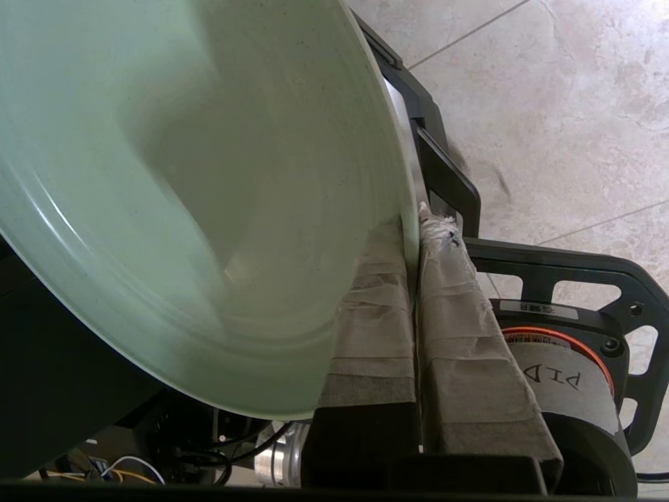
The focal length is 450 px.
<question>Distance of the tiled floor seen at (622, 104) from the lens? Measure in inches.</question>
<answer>21.8 in.</answer>
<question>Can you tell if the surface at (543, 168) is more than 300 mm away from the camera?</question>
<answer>Yes.</answer>
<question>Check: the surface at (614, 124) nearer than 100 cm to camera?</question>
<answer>Yes.</answer>
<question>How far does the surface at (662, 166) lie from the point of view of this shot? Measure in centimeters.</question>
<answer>57.5 cm.</answer>
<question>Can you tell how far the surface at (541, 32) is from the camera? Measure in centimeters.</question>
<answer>54.3 cm.</answer>
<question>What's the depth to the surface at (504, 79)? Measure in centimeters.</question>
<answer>58.6 cm.</answer>
